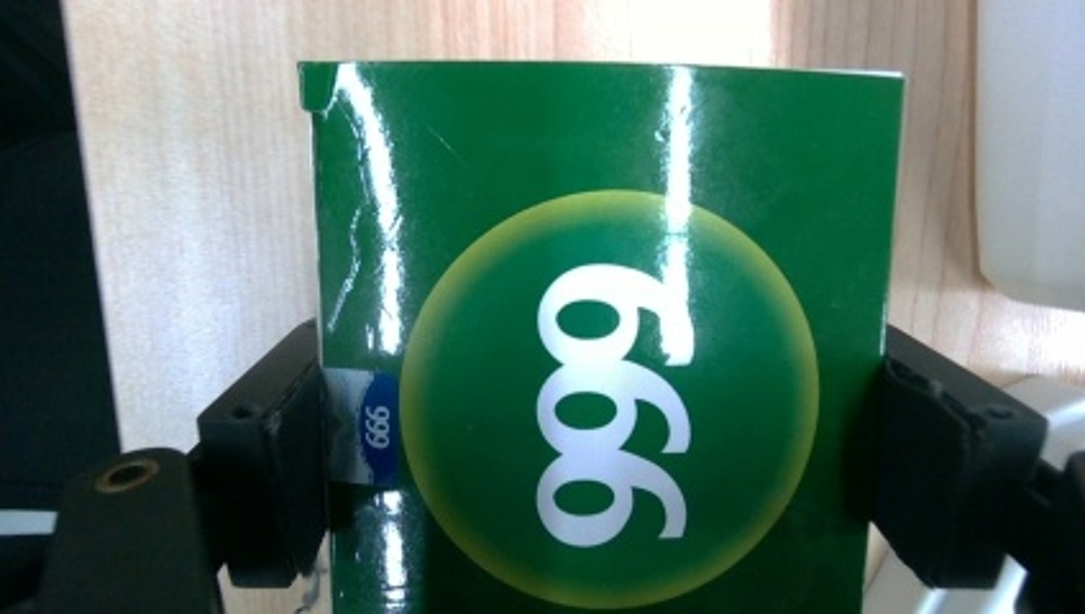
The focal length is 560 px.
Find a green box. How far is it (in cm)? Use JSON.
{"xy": [605, 226], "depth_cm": 7.2}
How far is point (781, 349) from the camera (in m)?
0.075
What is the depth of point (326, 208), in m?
0.071
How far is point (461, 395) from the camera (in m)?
0.074
